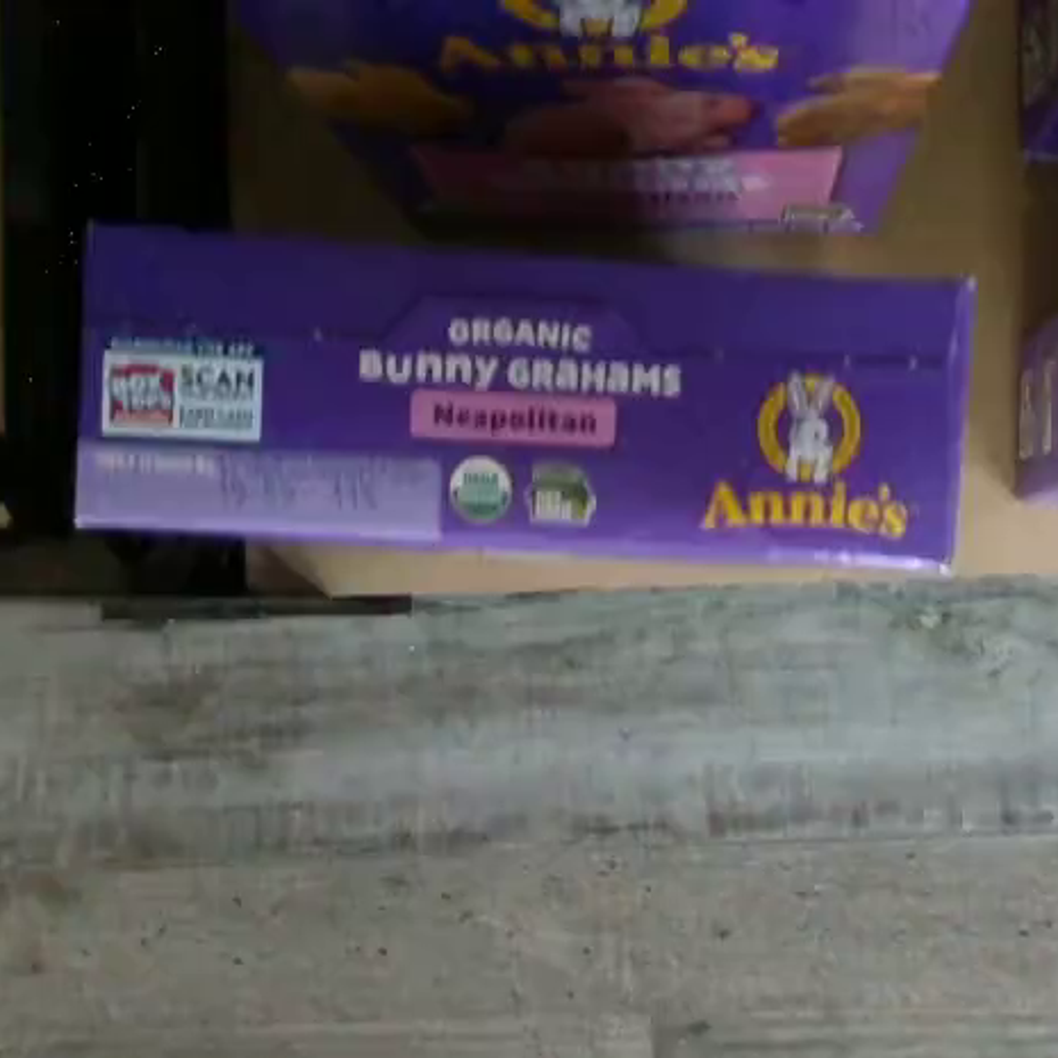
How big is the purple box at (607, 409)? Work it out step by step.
Actual span ≈ 13.4 cm
Endpoints: (84, 376), (960, 432)
Span in the image = √((960 − 84)² + (432 − 376)²) = 878 px
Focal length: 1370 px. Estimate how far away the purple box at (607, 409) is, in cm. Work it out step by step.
Depth = focal length × actual span / span in the image = 1370 × 13.4 / 878 = 20.9 cm
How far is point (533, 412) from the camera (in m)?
0.21
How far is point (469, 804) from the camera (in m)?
0.48
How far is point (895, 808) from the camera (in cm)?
47.4
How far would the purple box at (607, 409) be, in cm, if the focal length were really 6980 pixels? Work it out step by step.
Depth = focal length × actual span / span in the image = 6980 × 13.4 / 878 = 106.5 cm
